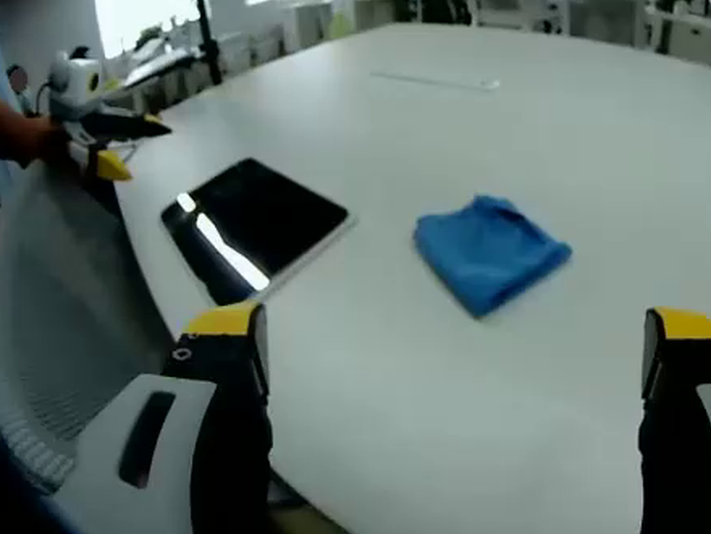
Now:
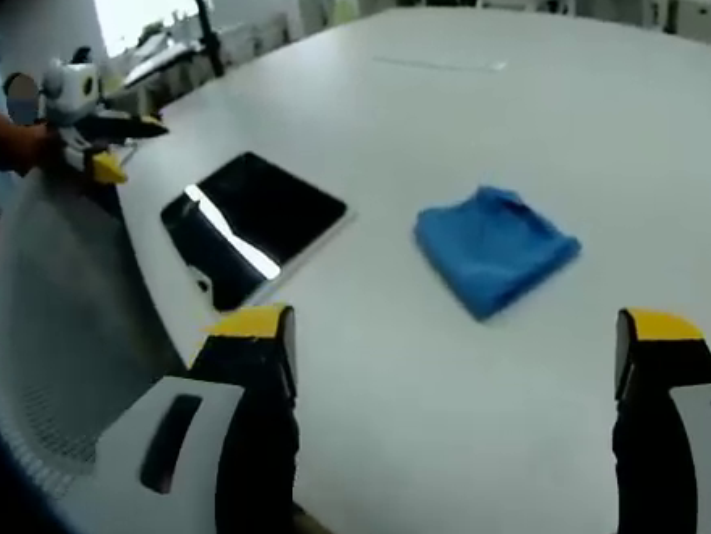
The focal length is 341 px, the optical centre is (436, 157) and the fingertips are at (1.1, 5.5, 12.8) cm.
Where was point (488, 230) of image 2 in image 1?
[485, 236]
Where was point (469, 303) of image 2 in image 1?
[466, 302]
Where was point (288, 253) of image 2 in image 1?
[289, 256]
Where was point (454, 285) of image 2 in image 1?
[452, 286]
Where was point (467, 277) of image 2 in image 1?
[465, 278]
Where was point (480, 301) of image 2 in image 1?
[477, 300]
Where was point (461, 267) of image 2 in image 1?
[458, 269]
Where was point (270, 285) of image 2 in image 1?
[271, 285]
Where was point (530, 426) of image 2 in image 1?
[526, 420]
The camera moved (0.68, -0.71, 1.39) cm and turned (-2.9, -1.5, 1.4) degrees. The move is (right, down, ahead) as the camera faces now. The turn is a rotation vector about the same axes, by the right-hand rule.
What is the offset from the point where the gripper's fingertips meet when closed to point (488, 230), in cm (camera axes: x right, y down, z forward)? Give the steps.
Same point in image 1: (485, 236)
Lens distortion: small
Without the rotation = (485, 236) rotated by (2.9, 1.5, -1.4) degrees = (495, 217)
Parallax in y = 217 - 230 = -13 px
Pixels from centre = 217 - 157 = 60 px
Depth = (focal length * move down - pixels from centre * move ahead) / parallax = (341 * (-0.71) - 60 * 1.39) / (-13) = (-242.11 - 83.4) / (-13) = -325.51 / (-13) = 25.0 cm
Right of the camera ~ 3.9 cm
Down from the camera ~ 5.5 cm
From the fingertips = (right, down, depth) - fingertips = (3.9, 5.5, 25.0) - (1.1, 5.5, 12.8) = (2.8, 0.0, 12.2) cm
Would the fingertips close on that exact spot? no
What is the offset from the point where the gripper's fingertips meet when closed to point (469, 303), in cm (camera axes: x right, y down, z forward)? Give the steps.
Same point in image 1: (466, 302)
Lens distortion: small
Without the rotation = (466, 302) rotated by (2.9, 1.5, -1.4) degrees = (478, 282)
Parallax in y = 282 - 303 = -21 px
Pixels from centre = 282 - 157 = 125 px
Depth = (focal length * move down - pixels from centre * move ahead) / parallax = (341 * (-0.71) - 125 * 1.39) / (-21) = (-242.11 - 173.75) / (-21) = -415.86 / (-21) = 19.8 cm
Right of the camera ~ 2.0 cm
Down from the camera ~ 9.1 cm
From the fingertips = (right, down, depth) - fingertips = (2.0, 9.1, 19.8) - (1.1, 5.5, 12.8) = (0.9, 3.6, 7.0) cm
Would the fingertips close on that exact spot? no
